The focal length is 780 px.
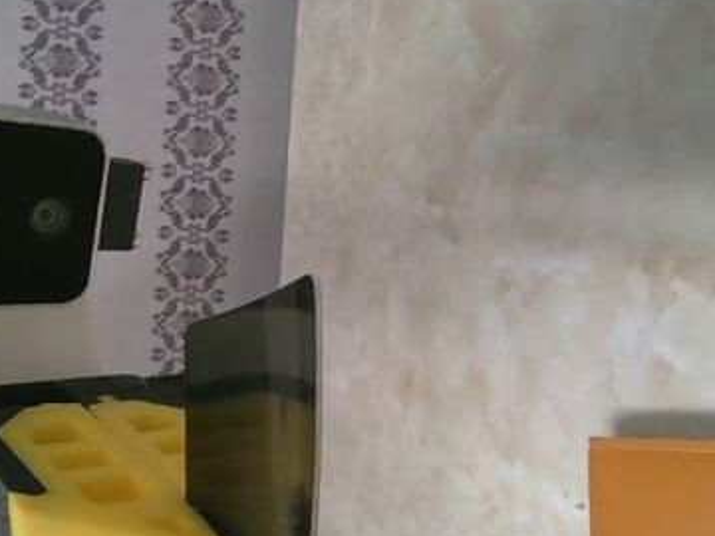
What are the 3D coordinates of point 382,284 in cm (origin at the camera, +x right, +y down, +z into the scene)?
(1.5, 1.1, 51.5)

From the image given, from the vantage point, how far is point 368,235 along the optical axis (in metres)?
0.54

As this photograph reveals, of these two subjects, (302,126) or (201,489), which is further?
(302,126)

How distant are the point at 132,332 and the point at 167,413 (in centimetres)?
60.3

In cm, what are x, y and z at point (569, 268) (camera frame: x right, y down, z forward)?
(8.9, 0.1, 33.9)

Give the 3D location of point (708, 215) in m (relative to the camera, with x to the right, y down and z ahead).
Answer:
(0.118, -0.018, 0.273)

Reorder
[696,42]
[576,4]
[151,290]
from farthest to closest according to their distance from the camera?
[151,290] > [576,4] > [696,42]

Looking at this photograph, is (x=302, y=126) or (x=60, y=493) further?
(x=302, y=126)

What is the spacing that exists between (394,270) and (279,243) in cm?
30.6

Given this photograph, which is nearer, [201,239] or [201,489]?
[201,489]

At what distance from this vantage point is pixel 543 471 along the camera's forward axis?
0.35 m

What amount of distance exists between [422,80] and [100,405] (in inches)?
14.26

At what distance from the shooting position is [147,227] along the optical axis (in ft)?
2.42

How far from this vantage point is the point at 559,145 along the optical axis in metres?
0.35

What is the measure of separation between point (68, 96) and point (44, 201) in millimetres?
584

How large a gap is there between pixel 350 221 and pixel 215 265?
0.24 m

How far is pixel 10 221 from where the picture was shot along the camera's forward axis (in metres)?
0.17

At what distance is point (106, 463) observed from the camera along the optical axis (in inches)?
5.33

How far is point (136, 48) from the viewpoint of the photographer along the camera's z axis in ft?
2.38

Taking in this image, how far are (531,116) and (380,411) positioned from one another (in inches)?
8.67

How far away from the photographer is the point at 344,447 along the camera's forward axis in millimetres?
557

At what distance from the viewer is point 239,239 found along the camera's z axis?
0.77 meters

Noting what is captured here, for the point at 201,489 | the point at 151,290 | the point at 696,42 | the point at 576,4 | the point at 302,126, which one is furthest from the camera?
the point at 151,290
